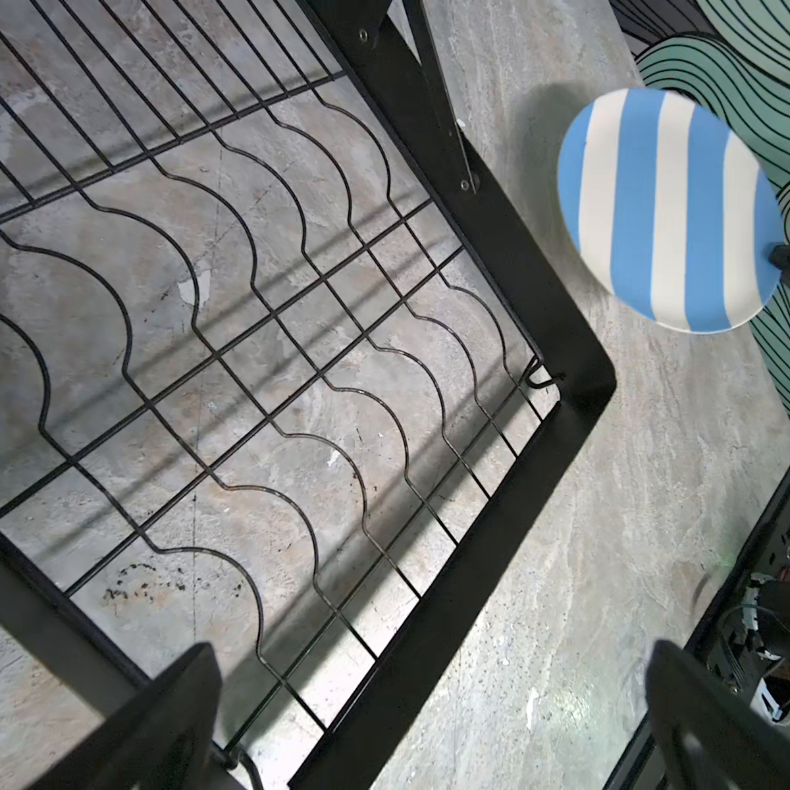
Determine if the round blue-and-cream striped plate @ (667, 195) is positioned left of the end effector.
No
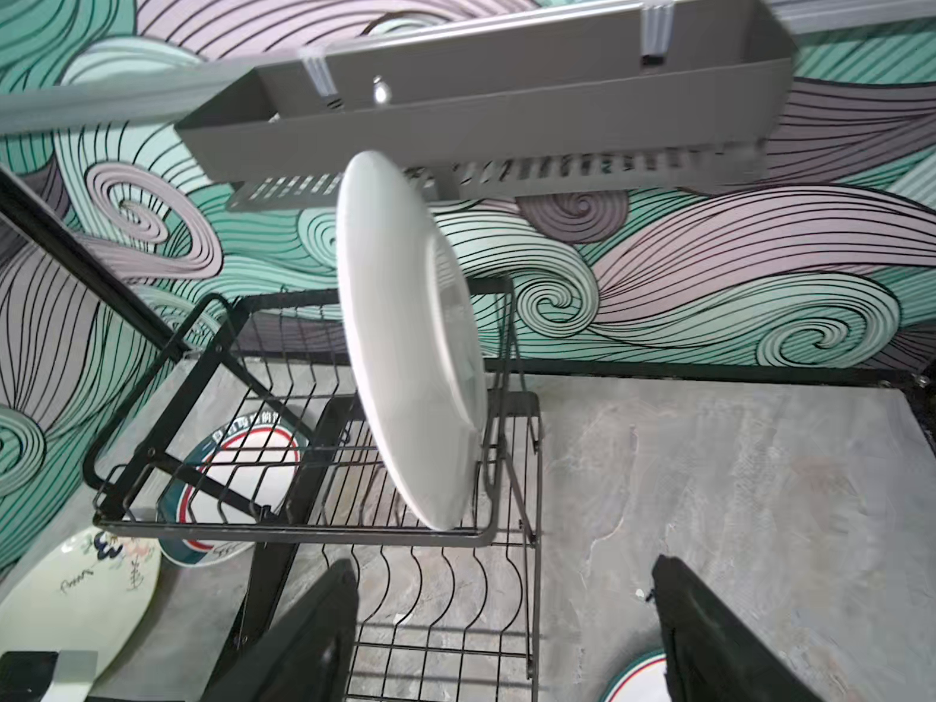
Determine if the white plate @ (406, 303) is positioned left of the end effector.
Yes
